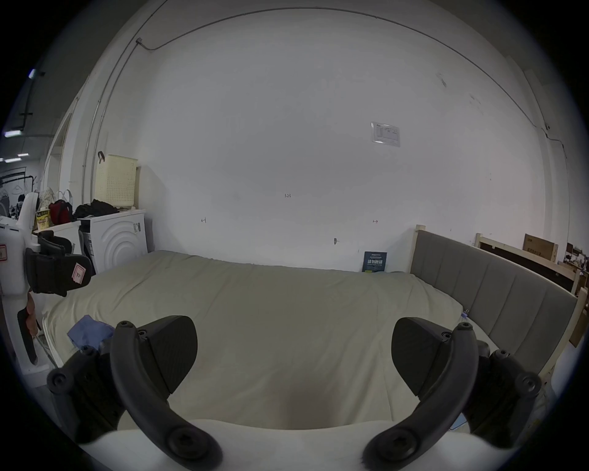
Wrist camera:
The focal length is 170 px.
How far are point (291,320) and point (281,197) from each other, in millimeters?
roughly 789 mm

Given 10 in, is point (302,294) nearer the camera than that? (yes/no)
no

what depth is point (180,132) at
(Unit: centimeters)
I'd say 109.6 cm.

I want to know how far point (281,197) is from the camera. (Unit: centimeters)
113.6 cm or so.

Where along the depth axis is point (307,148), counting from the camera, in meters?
Looks like 1.066 m.

